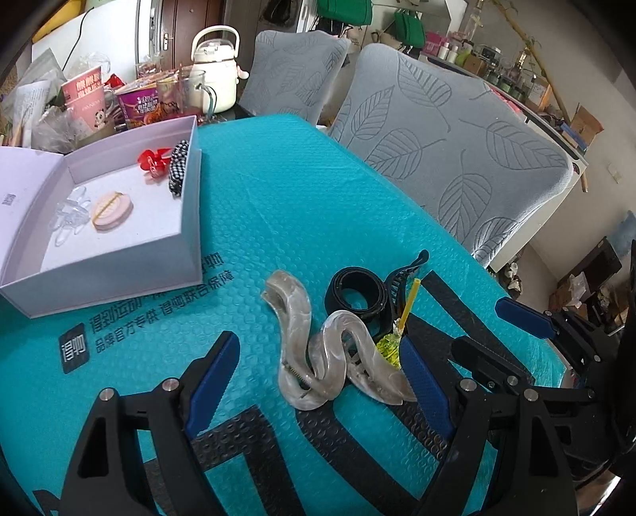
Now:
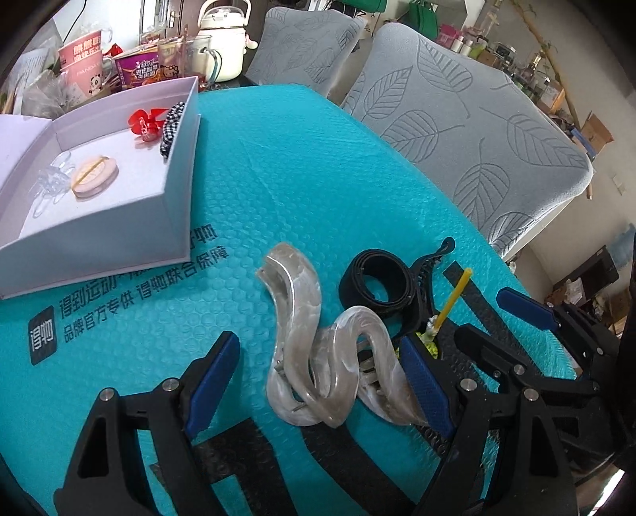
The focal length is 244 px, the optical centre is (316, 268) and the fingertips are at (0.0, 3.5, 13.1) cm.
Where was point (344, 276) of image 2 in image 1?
[328, 290]
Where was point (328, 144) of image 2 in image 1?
[317, 173]
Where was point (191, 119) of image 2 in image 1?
[194, 156]
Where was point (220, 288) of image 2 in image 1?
[228, 304]
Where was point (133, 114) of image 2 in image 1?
[141, 153]
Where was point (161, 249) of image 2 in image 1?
[178, 275]
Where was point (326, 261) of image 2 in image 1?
[314, 279]
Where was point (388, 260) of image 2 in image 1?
[363, 275]
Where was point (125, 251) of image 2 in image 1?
[147, 278]
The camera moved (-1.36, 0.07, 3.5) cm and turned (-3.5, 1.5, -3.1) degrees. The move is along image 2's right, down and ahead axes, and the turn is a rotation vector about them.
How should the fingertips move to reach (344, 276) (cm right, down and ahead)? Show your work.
Same point in image 1: (328, 290)
Lens distortion: small
Without the rotation = (328, 290) rotated by (3.5, -1.5, 3.1) degrees = (321, 275)
Shift in x = 321 - 344 = -23 px
Pixels from centre = 321 - 316 = 5 px
Depth = (focal length * move right - pixels from centre * move ahead) / shift = (244 * (-1.36) - 5 * 3.5) / (-23) = (-331.84 - 17.5) / (-23) = -349.34 / (-23) = 15.2 cm
Right of the camera = (x - centre x) * depth / focal length = (344 - 316) * 15.2 / 244 = 1.7 cm
Down from the camera = (y - centre y) * depth / focal length = (276 - 268) * 15.2 / 244 = 0.5 cm
Offset = (right, down, depth) - fingertips = (1.7, 0.5, 15.2) - (0.0, 3.5, 13.1) = (1.7, -3.0, 2.1) cm
Between the fingers? no
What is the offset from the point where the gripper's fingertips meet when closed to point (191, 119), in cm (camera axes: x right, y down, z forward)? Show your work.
Same point in image 1: (194, 156)
Lens distortion: too large to triangulate
Estimated depth: about 17.2 cm
Right of the camera: about -11.5 cm
Down from the camera: about -13.8 cm
Offset = (right, down, depth) - fingertips = (-11.5, -13.8, 17.2) - (0.0, 3.5, 13.1) = (-11.5, -17.3, 4.1) cm
Between the fingers? no
